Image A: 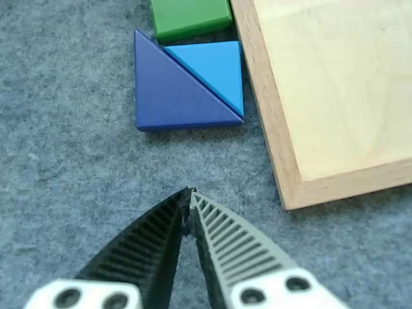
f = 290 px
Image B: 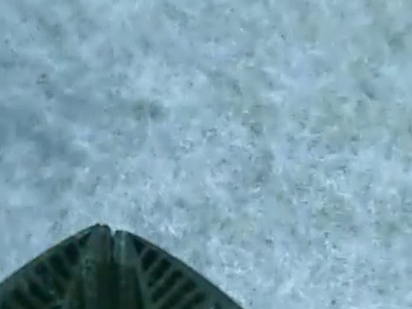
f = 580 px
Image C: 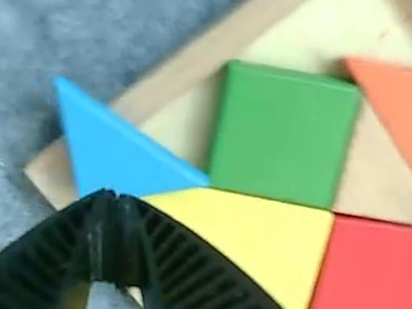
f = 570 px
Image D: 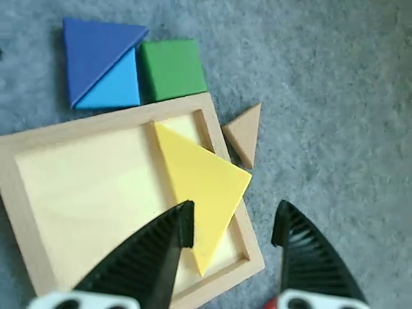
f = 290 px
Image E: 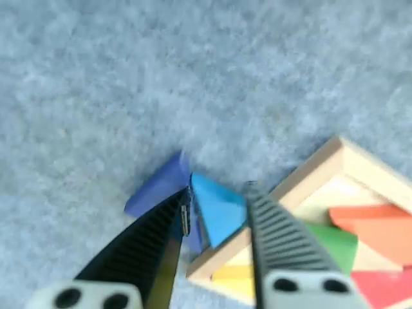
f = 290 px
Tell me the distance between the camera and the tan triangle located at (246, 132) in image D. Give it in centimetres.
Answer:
19.2
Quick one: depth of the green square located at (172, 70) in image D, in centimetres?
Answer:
17.7
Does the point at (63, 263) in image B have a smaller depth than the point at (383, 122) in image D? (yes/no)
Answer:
Yes
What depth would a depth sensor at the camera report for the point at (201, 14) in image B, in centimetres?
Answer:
16.1
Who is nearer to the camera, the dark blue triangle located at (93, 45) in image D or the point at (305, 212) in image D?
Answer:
dark blue triangle located at (93, 45) in image D
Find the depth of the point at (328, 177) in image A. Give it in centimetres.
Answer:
11.7
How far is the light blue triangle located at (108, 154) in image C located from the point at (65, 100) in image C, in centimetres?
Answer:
1.8
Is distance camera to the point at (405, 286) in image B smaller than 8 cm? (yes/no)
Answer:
No
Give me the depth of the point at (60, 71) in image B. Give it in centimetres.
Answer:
15.2
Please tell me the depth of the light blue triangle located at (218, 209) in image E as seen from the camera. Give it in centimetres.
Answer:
13.0
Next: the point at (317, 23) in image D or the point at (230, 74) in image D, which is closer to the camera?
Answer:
point at (230, 74) in image D
